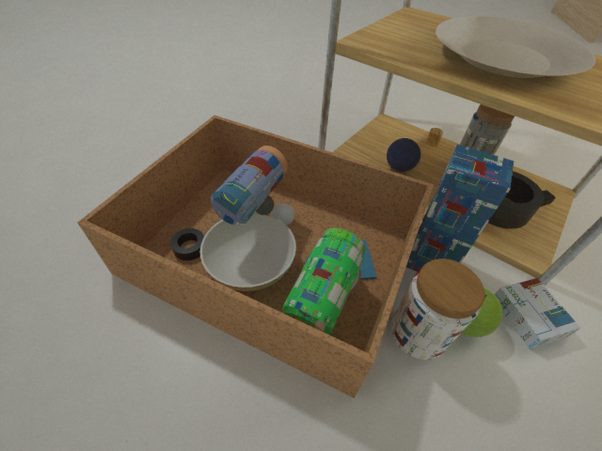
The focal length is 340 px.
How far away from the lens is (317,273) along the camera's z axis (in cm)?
42.2

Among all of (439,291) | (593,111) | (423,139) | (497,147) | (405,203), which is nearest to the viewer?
(439,291)

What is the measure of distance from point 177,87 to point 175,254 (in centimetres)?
58.4

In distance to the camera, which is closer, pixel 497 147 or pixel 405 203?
pixel 405 203

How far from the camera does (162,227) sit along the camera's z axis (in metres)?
0.591

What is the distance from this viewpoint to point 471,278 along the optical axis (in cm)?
39.4

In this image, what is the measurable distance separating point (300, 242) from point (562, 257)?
1.299 feet

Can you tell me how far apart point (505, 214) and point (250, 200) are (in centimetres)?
43.9

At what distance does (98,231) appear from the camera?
433mm

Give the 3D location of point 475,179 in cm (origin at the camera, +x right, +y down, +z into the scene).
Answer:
(20.6, -5.4, 40.4)

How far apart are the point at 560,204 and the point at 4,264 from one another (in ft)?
3.205

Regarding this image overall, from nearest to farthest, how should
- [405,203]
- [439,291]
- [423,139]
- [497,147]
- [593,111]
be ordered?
[439,291]
[593,111]
[405,203]
[497,147]
[423,139]

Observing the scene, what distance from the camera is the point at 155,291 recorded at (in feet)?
1.613

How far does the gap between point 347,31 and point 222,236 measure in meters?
1.061

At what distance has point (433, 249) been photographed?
1.667ft

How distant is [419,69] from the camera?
492 mm

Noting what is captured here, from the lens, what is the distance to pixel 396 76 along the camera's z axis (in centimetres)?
102.9

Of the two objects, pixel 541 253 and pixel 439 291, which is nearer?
pixel 439 291

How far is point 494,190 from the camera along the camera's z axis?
1.319 ft

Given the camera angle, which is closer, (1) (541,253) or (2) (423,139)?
(1) (541,253)

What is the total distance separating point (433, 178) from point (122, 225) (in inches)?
22.61

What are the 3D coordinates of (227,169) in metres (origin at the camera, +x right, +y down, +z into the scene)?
(-0.152, -0.115, 0.702)

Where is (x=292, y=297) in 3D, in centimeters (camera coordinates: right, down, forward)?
(-1.1, 8.8, 41.8)
